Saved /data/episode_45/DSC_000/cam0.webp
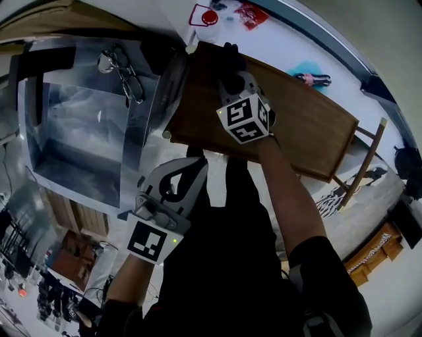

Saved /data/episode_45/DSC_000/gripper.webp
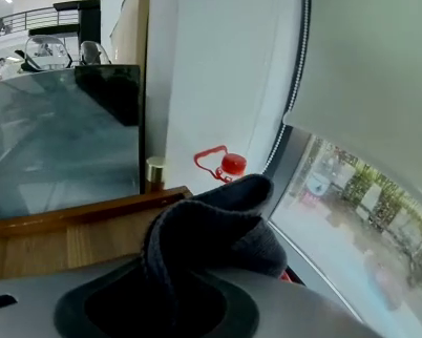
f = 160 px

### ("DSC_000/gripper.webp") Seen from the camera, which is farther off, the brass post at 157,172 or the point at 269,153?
point at 269,153

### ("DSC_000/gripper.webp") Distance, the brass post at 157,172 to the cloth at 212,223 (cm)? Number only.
9.3

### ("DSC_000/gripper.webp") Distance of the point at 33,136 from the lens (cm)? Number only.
9.0

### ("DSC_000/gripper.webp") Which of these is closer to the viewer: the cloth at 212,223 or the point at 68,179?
cloth at 212,223

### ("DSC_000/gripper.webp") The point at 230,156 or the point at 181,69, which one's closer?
point at 181,69

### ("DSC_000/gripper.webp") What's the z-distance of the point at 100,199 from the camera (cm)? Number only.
16.5

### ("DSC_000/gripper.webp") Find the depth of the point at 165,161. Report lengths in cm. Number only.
17.1

